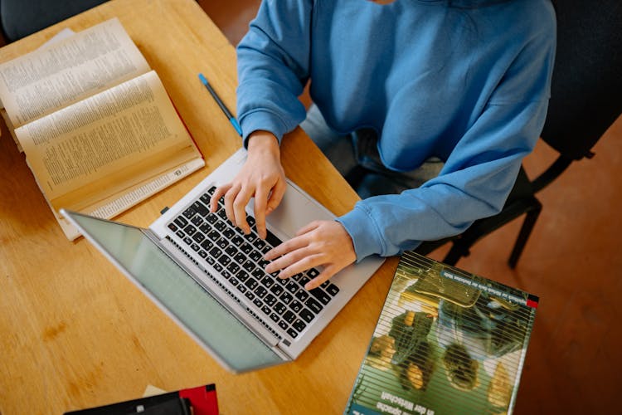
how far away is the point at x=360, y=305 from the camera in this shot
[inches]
about 38.9 in

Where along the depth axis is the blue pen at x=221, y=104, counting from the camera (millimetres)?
about 1130 mm

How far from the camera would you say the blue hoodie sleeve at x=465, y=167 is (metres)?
about 1.030 m

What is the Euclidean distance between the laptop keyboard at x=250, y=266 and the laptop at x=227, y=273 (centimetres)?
about 3.8 cm

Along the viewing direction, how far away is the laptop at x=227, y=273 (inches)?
about 38.9 in

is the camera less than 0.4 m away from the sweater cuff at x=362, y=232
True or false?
false

